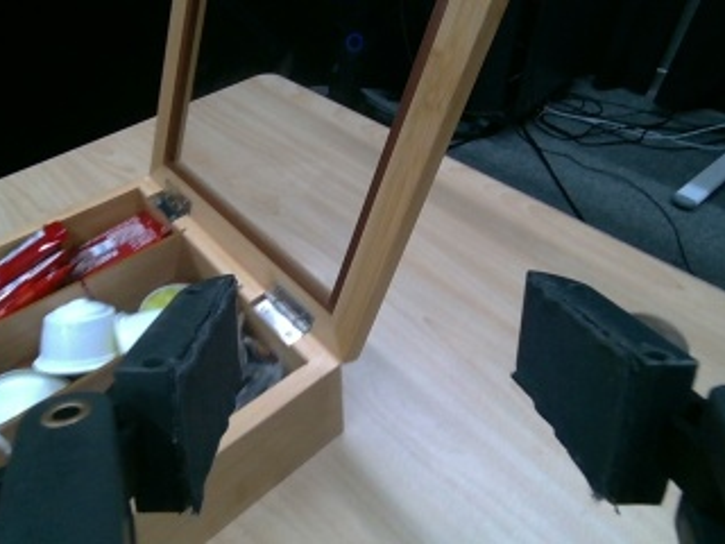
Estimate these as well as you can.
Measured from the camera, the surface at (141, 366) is 0.067m away.
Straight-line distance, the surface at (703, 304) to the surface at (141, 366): 0.425m.
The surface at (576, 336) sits 0.081m from the camera.
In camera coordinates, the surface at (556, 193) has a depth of 1.530m.
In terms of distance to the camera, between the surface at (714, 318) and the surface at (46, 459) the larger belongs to the surface at (714, 318).
